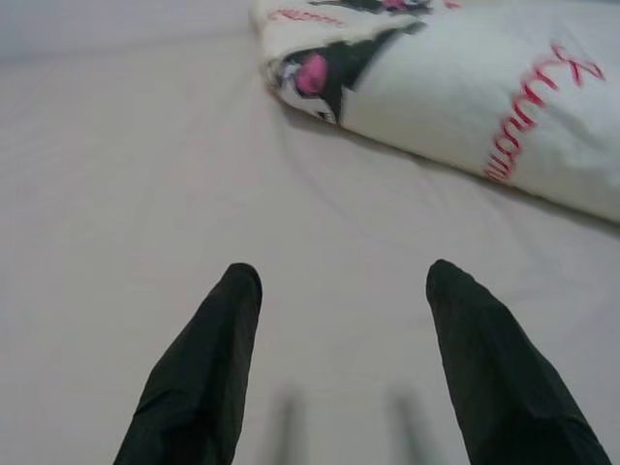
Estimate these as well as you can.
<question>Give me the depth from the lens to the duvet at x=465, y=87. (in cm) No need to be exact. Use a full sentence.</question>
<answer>Seen from the camera, the duvet at x=465, y=87 lies at a depth of 32cm.</answer>
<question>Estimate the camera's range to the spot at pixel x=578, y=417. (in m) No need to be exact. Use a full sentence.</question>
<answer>Looking through the camera, the spot at pixel x=578, y=417 is about 0.06m away.</answer>
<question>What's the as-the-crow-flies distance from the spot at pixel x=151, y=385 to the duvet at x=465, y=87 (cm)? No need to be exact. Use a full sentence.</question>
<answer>The real-world distance between the spot at pixel x=151, y=385 and the duvet at x=465, y=87 is approximately 32cm.</answer>
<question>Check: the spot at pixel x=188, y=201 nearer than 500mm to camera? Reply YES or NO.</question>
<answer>YES</answer>
